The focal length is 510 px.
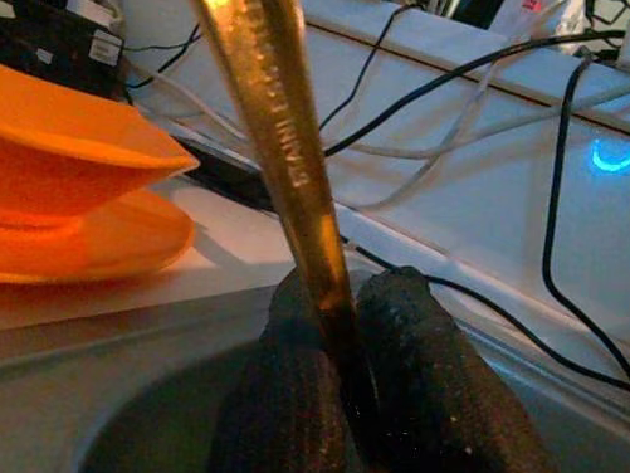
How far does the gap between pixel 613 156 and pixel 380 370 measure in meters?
0.433

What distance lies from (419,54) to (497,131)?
0.122 metres

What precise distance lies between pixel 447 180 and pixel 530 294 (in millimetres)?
131

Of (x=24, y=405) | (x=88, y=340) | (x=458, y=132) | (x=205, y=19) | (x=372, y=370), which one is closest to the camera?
(x=205, y=19)

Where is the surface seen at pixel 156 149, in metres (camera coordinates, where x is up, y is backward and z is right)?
(0.052, -0.301, -0.095)

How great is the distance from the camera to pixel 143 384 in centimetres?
18.7

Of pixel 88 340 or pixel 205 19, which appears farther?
pixel 88 340

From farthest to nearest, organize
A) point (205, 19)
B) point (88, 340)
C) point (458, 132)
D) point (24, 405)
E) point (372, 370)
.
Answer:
1. point (458, 132)
2. point (88, 340)
3. point (24, 405)
4. point (372, 370)
5. point (205, 19)

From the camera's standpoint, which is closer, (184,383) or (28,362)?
(28,362)

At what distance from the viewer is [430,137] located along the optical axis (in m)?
0.484

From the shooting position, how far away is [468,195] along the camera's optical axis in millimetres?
476

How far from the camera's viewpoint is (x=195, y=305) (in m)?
0.260

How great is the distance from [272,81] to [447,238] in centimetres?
45.3

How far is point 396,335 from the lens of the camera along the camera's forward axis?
7.1 cm

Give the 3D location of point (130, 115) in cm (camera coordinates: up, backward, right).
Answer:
(8.1, -33.9, -12.5)

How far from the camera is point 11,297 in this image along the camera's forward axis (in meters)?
0.200

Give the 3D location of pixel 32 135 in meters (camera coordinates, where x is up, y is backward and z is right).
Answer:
(0.037, -0.182, -0.103)

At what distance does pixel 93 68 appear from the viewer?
0.604 metres

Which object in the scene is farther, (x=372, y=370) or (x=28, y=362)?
(x=28, y=362)

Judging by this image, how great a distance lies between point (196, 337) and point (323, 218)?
0.184m

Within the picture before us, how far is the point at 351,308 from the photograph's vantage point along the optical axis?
0.240 feet

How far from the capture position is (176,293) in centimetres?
26.7

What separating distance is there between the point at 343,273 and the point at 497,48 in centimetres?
43.3
